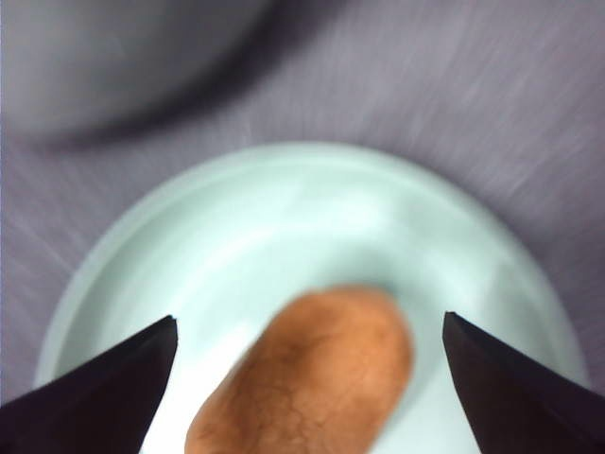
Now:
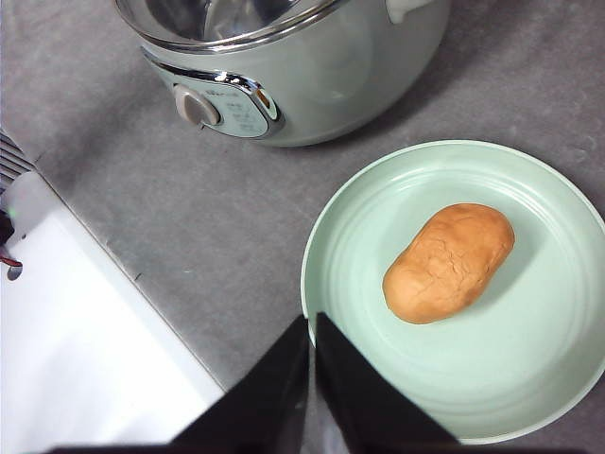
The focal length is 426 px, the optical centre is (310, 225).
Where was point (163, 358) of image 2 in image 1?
out of view
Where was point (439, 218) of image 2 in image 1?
[282, 329]
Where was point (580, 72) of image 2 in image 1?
[523, 26]
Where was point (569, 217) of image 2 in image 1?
[505, 293]
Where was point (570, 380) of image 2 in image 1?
out of view
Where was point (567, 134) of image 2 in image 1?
[500, 135]
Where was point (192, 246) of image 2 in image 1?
out of view
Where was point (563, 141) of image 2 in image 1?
[494, 146]
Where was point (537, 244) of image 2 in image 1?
hidden
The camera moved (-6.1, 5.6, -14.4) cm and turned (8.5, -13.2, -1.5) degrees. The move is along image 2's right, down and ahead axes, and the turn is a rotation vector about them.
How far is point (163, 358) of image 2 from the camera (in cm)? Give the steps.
Same point in image 1: out of view, so can't triangulate
Depth ≈ 35.5 cm
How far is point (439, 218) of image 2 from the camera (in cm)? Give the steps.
Same point in image 1: (282, 329)
Lens distortion: small
Corrected for the turn = (282, 329) rotated by (-8.5, 13.2, 1.5) degrees = (378, 401)
Shift in y = 401 − 218 = 183 px
Pixels from centre = 401 − 225 = 176 px
Depth = (focal length × move down − pixels from centre × move ahead) / shift = (426 × 5.6 − 176 × (-14.4)) / 183 = (2385.6 − (-2534.4)) / 183 = 4920 / 183 = 26.9 cm
